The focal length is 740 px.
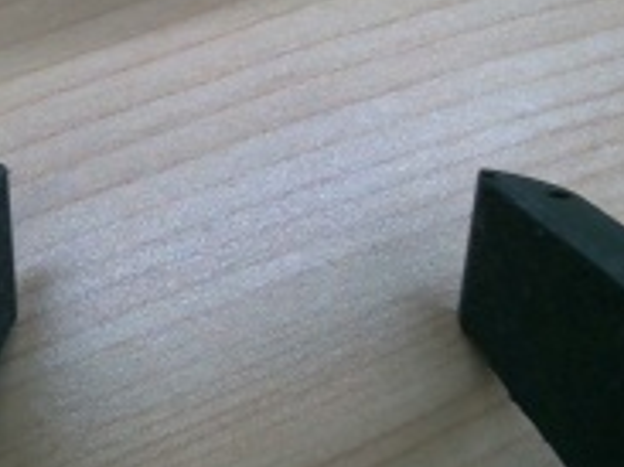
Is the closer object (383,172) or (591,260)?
(591,260)

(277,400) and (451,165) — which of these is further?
(451,165)

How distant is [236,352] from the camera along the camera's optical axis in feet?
0.346

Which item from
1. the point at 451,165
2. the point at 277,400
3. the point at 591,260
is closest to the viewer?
the point at 591,260

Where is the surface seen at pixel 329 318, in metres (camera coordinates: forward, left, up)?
(0.110, -0.002, -0.012)

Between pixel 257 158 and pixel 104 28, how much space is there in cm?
3.7

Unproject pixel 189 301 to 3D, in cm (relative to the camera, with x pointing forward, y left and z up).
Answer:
(10.7, 1.8, -1.0)

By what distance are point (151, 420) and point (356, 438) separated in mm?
27

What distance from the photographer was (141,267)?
0.108m

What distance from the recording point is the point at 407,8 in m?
0.138

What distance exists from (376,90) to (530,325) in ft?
0.183

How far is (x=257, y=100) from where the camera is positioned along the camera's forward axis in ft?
0.407

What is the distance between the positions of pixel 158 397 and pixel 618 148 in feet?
0.279

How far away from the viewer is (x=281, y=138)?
0.122m

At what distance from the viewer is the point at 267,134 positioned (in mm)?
121

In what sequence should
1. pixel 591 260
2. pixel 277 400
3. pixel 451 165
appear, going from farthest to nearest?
pixel 451 165 → pixel 277 400 → pixel 591 260

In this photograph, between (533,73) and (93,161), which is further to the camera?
(533,73)

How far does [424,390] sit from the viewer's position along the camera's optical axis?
108mm

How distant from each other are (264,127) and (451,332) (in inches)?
1.68

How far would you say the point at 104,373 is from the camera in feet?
0.330

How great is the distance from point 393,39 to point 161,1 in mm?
42

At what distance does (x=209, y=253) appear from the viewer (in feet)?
0.363

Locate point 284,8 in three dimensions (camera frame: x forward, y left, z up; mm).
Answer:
(134, 5, 41)
